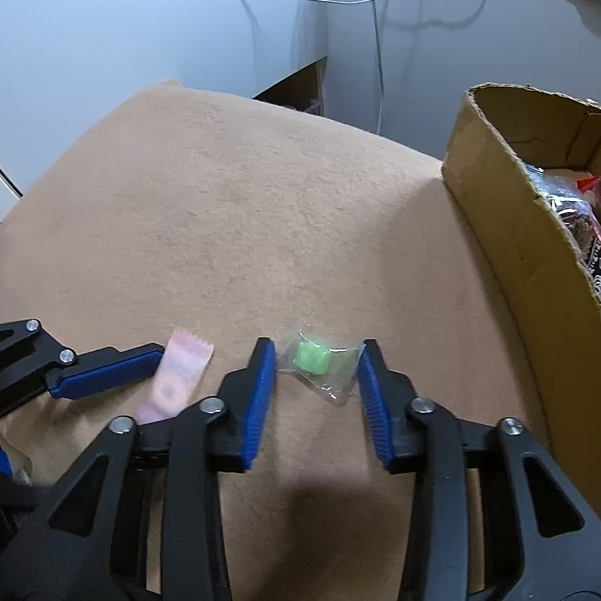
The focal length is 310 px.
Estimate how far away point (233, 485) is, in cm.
9.9
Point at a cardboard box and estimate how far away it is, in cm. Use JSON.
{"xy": [507, 126], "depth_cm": 13.9}
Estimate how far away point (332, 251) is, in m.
0.149
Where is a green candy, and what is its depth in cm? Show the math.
Position in the image: (312, 359)
Edges: (296, 353), (330, 364)
Span in the image = sqrt((330 - 296)^2 + (364 - 353)^2) = 36 px
Physical span ≈ 1.4 cm
Depth = focal length * physical span / span in the image = 310 * 1.4 / 36 = 12.1 cm
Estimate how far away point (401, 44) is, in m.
0.437
